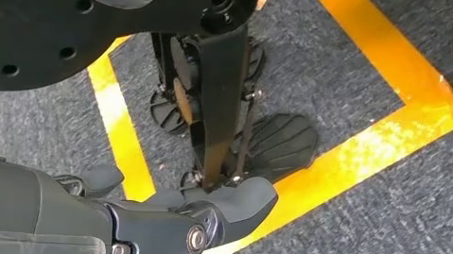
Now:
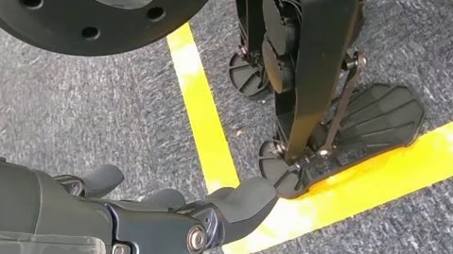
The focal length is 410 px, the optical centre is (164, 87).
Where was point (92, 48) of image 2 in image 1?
[13, 84]
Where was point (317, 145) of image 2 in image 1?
[230, 172]
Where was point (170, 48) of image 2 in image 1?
[94, 89]
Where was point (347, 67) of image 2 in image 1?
[246, 98]
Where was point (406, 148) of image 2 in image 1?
[306, 170]
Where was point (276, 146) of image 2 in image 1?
[194, 176]
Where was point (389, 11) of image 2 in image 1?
[286, 51]
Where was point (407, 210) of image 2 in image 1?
[310, 225]
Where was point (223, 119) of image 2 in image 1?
[146, 154]
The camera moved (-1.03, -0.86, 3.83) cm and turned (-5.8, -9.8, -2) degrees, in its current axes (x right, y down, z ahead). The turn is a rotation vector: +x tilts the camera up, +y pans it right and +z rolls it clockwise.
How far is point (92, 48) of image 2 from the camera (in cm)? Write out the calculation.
Match in image 1: (13, 84)
Lens distortion: small
Corrected for the turn = (13, 84) rotated by (5.8, 9.8, 2) degrees = (89, 39)
Parallax in y = 39 - 48 = -9 px, too small to triangulate
Estimated depth ≈ 21.4 cm
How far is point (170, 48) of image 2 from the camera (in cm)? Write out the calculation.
Match in image 1: (94, 89)
Lens distortion: small
Corrected for the turn = (94, 89) rotated by (5.8, 9.8, 2) degrees = (165, 46)
Parallax in x = 165 - 170 = -5 px, too small to triangulate
Estimated depth ≈ 92.8 cm
